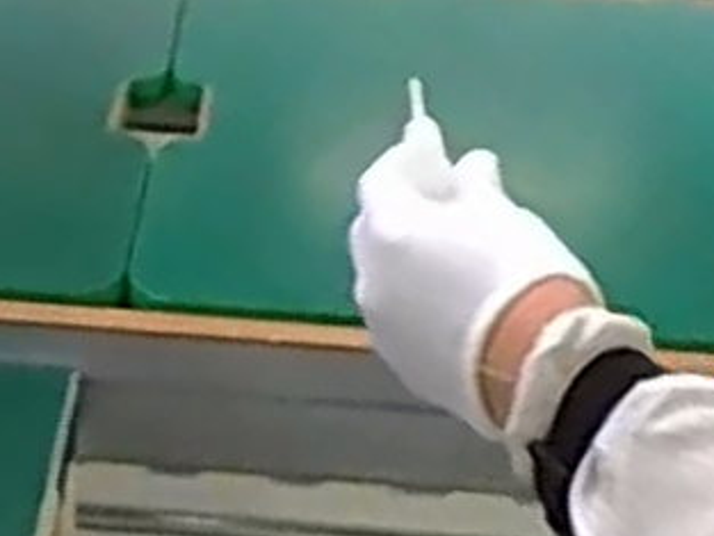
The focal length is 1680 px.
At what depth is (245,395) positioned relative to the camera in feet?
3.490

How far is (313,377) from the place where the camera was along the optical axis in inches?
41.49

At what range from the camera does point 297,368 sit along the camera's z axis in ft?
3.445

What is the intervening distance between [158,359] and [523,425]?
0.454 metres

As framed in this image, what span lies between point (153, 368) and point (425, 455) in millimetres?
182

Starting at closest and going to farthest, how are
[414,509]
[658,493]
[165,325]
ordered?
[658,493] → [165,325] → [414,509]

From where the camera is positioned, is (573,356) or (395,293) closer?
(573,356)

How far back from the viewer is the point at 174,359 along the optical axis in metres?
1.049

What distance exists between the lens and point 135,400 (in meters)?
1.077

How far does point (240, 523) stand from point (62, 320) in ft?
1.710

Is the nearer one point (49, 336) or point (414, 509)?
point (49, 336)

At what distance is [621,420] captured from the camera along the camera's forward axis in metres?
0.611

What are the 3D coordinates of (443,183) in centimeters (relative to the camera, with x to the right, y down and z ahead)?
(3.8, -3.7, 74.7)

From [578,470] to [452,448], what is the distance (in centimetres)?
46.4

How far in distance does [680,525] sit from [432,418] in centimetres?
49.4

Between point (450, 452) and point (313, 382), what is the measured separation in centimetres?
10.1

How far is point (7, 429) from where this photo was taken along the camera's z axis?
3.368ft

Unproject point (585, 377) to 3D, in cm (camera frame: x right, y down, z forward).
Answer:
(8.4, 4.0, 63.7)

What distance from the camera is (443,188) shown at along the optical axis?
746 millimetres

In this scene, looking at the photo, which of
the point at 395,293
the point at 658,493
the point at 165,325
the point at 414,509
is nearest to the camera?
the point at 658,493

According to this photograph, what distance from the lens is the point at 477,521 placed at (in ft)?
4.913

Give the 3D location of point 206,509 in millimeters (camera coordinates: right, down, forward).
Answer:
(-135, 217, 1511)
